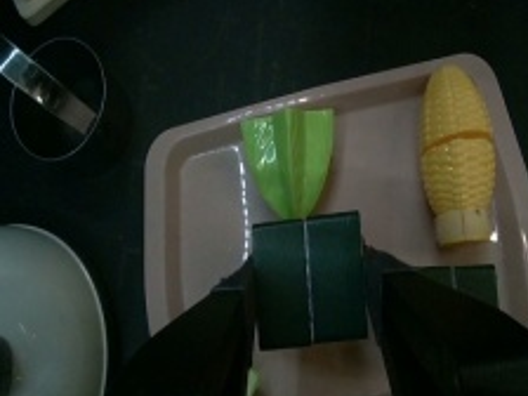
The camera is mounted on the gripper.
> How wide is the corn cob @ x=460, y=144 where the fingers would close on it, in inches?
about 1.6 inches
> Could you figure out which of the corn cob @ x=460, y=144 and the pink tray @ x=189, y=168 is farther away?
the pink tray
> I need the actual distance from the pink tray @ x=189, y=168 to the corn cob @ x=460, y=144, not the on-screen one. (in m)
about 0.169 metres
